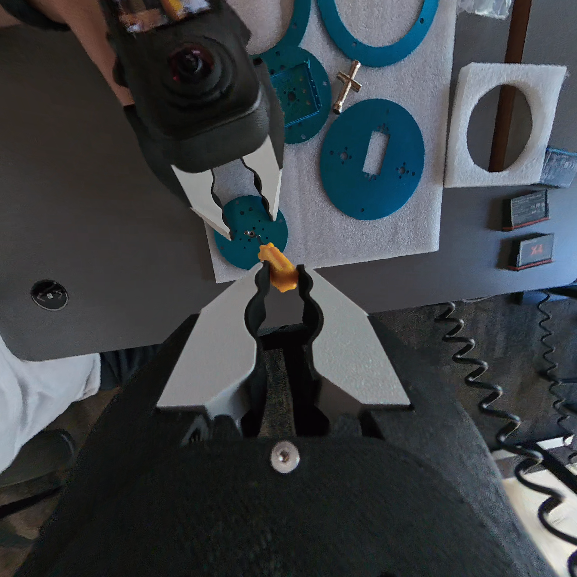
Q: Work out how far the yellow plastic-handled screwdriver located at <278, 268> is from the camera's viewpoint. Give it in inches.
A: Estimated at 5.6 inches.
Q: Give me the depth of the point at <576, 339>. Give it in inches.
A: The point at <576, 339> sits about 52.1 inches away.
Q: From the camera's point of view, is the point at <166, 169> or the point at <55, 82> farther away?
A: The point at <55, 82> is farther.
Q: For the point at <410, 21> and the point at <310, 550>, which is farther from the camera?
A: The point at <410, 21> is more distant.
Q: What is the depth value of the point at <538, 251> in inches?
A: 12.7 inches from the camera.
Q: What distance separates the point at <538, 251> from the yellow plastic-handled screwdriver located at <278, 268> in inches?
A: That's roughly 15.2 inches.
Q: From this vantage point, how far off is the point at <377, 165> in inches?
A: It's 10.6 inches away.
